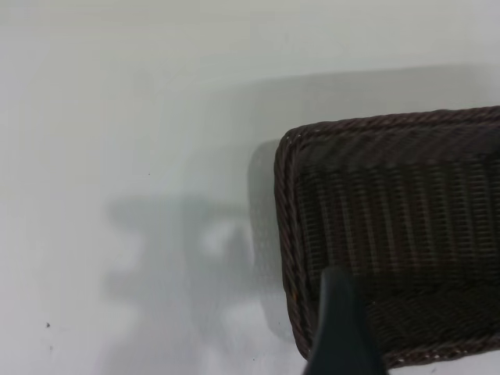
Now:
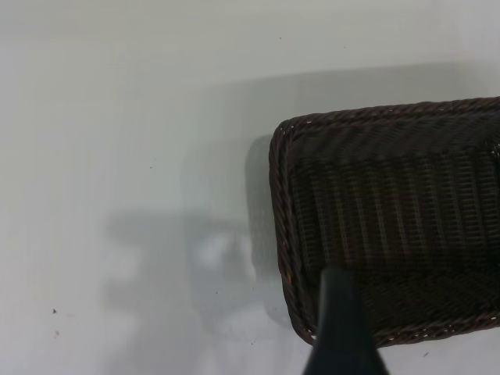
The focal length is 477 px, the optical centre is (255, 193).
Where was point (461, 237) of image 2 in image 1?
[473, 250]
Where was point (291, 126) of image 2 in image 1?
[299, 134]
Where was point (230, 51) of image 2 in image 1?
[233, 51]
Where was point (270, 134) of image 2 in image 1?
[275, 141]
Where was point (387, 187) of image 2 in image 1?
[396, 197]
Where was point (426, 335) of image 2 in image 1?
[437, 356]
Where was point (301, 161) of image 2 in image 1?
[307, 168]
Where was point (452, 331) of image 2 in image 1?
[465, 352]
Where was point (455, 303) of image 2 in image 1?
[467, 322]
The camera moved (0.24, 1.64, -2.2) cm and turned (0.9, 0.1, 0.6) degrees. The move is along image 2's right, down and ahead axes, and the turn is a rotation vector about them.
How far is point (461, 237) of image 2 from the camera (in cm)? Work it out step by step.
In image 1: (473, 250)
Lens distortion: small
With the camera's turn undone = (473, 250) rotated by (-0.9, -0.1, -0.6) degrees = (473, 255)
Disparity in y = 255 - 237 = 18 px
Pixels from centre = 255 - 193 = 62 px
Depth = (focal length * move down - pixels from centre * move ahead) / disparity = (477 * 1.64 - 62 * (-2.2)) / 18 = (782.28 - (-136.4)) / 18 = 918.68 / 18 = 51.0 cm
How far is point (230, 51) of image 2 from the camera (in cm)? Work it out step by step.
In image 1: (233, 51)
Lens distortion: small
With the camera's turn undone = (233, 51) rotated by (-0.9, -0.1, -0.6) degrees = (231, 59)
Disparity in y = 59 - 51 = 8 px, too small to triangulate
Estimated depth ≈ 52.5 cm
